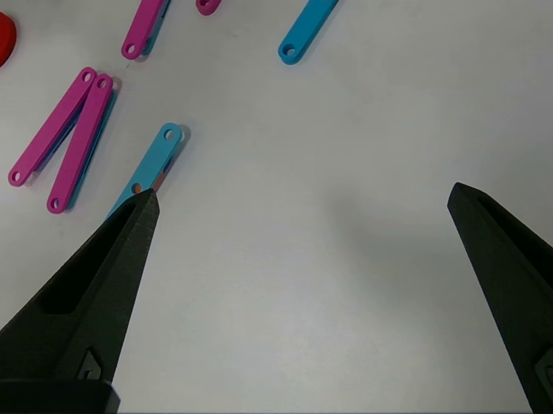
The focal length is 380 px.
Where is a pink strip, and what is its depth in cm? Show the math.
Pixel: (97, 100)
Edges: (54, 213), (106, 75)
Size in pixels = √((106 − 54)² + (213 − 75)²) = 147 px
Actual size ≈ 12.8 cm
Distance = focal length × actual size / size in pixels = 380 × 12.8 / 147 = 33.1 cm
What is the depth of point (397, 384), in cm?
23.1
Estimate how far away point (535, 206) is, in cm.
22.7
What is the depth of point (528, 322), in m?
0.084
